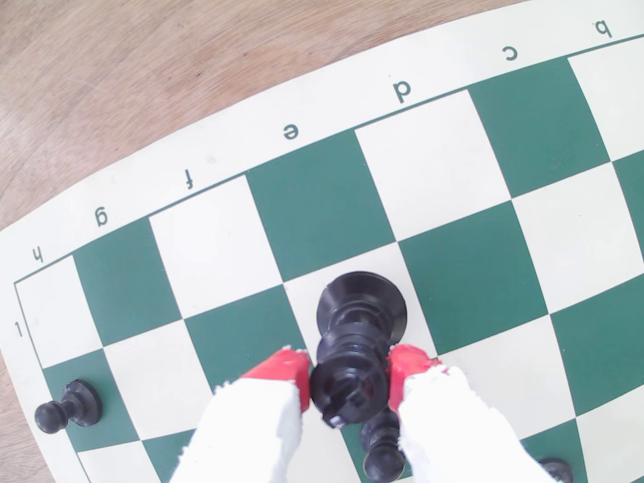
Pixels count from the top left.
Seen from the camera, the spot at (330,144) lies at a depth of 17 centimeters.
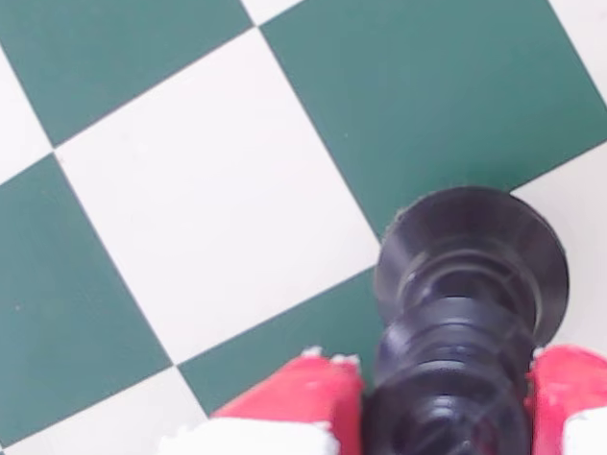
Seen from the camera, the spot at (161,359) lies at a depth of 18 centimeters.
